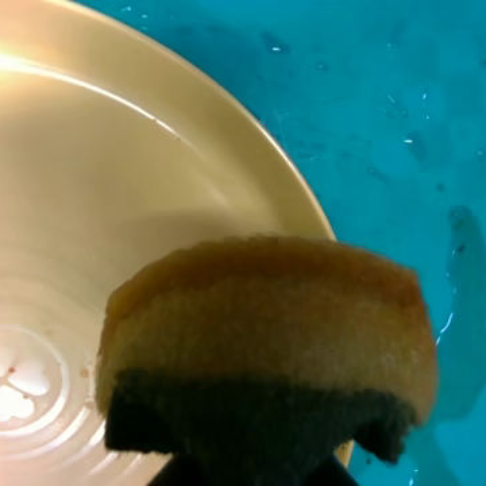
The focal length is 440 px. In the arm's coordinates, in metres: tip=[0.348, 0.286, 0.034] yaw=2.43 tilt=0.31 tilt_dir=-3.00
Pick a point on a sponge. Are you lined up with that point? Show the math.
Sponge: at (266, 357)
Spot straight below the gripper: (229, 341)
Gap right in the image ≈ -0.001 m
Gap up in the image ≈ 0.020 m (as if seen from straight overhead; perspective puts the point's pixel below the landing spot)
Image right, in the arm's axes = (cos(yaw), sin(yaw)) = (cos(2.43), sin(2.43)) = (-0.757, 0.653)
Image up, in the arm's axes = (-sin(yaw), cos(yaw)) = (-0.653, -0.757)
Move = gap right × image right + gap up × image up = -0.001 × (-0.757, 0.653) + 0.020 × (-0.653, -0.757) = (-0.012, -0.016) m
Target = tip + move = (0.348, 0.286) + (-0.012, -0.016) = (0.336, 0.270) m
Length of the move = √((-0.012)² + (-0.016)²) = 0.02000 m
Lined up (within 0.02 m)? 0.02000 ≥ 0.02, so no
